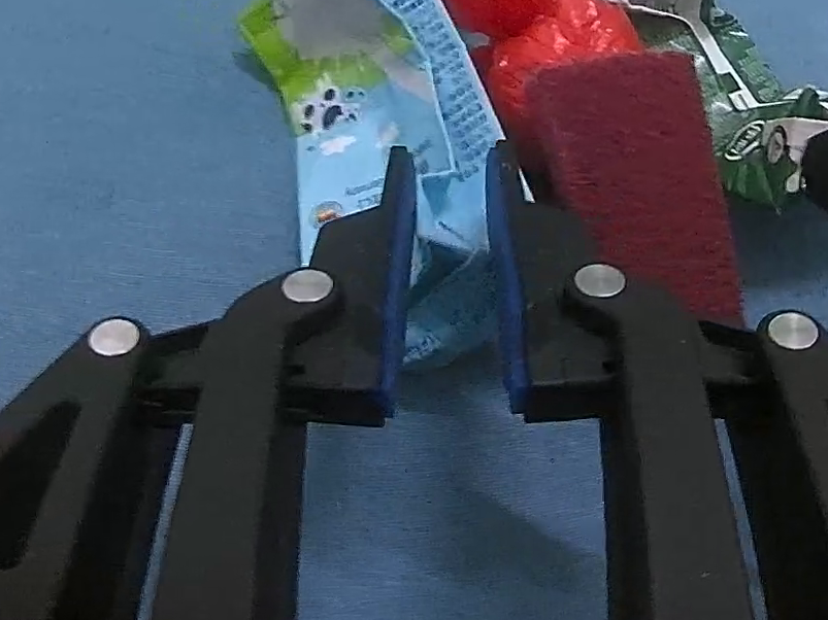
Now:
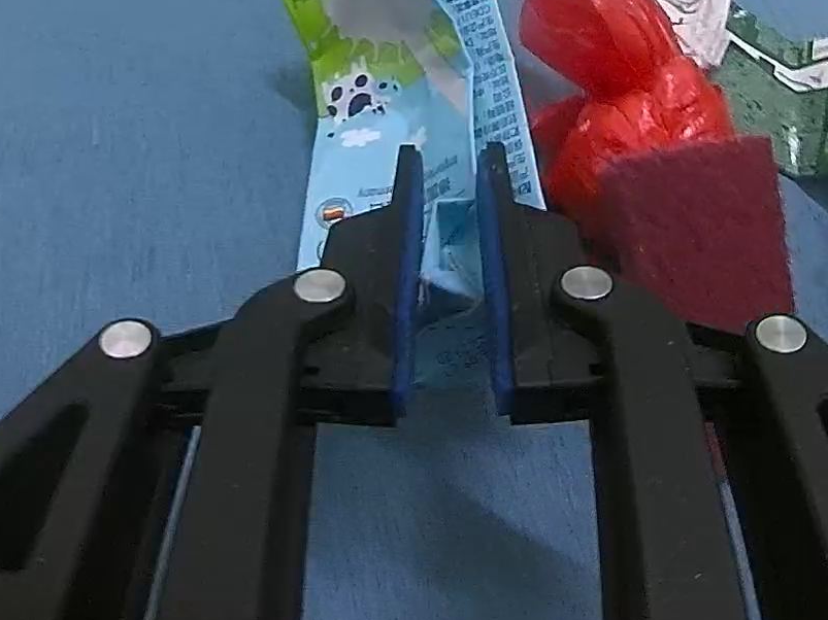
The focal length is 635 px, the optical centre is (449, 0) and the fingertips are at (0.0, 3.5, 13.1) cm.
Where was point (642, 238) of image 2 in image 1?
[565, 145]
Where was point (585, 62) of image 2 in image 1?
[488, 7]
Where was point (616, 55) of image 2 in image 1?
out of view
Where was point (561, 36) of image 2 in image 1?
out of view
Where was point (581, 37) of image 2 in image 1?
out of view
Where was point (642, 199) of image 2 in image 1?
[562, 109]
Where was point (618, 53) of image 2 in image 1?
out of view
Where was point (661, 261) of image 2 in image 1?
[583, 165]
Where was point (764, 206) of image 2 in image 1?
[688, 117]
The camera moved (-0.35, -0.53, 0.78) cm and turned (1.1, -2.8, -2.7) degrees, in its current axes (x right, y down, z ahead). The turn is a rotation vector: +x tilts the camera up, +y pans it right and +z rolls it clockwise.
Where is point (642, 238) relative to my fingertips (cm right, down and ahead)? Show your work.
Same point in image 1: (565, 145)
Lens distortion: too large to triangulate
Depth ~ 12.9 cm
Right of the camera ~ 4.3 cm
Down from the camera ~ 5.3 cm
From the fingertips = (right, down, depth) - fingertips = (4.3, 5.3, 12.9) - (0.0, 3.5, 13.1) = (4.3, 1.8, -0.2) cm
If I closed now, would that point be between the fingertips? maybe
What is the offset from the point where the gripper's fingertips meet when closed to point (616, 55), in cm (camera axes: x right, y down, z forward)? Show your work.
Same point in image 1: out of view, so can't triangulate
Depth ~ 16.2 cm
Right of the camera = (x - centre x) * depth / focal length = (616 - 449) * 16.2 / 635 = 4.3 cm
Down from the camera = (y - centre y) * depth / focal length = (55 - 0) * 16.2 / 635 = 1.4 cm
From the fingertips = (right, down, depth) - fingertips = (4.3, 1.4, 16.2) - (0.0, 3.5, 13.1) = (4.3, -2.1, 3.1) cm
If I closed now, would that point be between the fingertips? no
